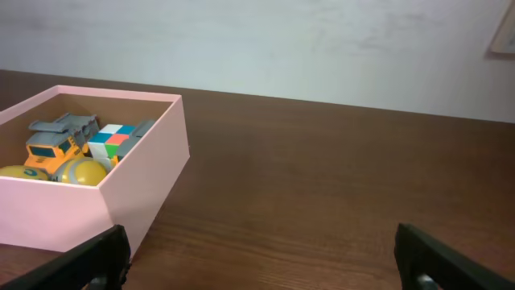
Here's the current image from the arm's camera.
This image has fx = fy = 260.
[request] How much more forward travel do the fingers need to be level with the container seen at [65, 213]? (in centimeters)
[reply] 10.9cm.
[request] The container seen at [65, 213], left or right of the fingertips, and how much? (in centimeters)
[reply] Left: 16.8cm.
